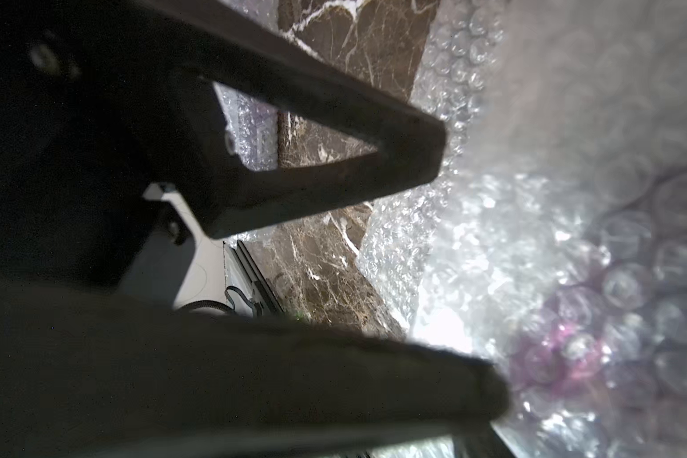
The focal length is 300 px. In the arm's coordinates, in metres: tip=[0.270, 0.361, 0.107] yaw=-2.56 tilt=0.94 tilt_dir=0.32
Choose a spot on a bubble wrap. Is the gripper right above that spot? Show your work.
Bubble wrap: pixel (607, 265)
Spot straight below the gripper: (516, 327)
Error right in the picture ≈ 0.031 m
Error up in the picture ≈ 0.038 m
Picture right, in the arm's axes = (cos(yaw), sin(yaw)) = (cos(-2.56), sin(-2.56)) = (-0.836, -0.549)
Picture up, in the arm's axes = (-sin(yaw), cos(yaw)) = (0.549, -0.836)
Move = error right × picture right + error up × picture up = 0.031 × (-0.836, -0.549) + 0.038 × (0.549, -0.836) = (-0.005, -0.049) m
Target = tip + move = (0.270, 0.361) + (-0.005, -0.049) = (0.265, 0.312) m
Distance to move = √((-0.005)² + (-0.049)²) = 0.049 m
Lined up (within 0.02 m)? 0.049 ≥ 0.02, so no
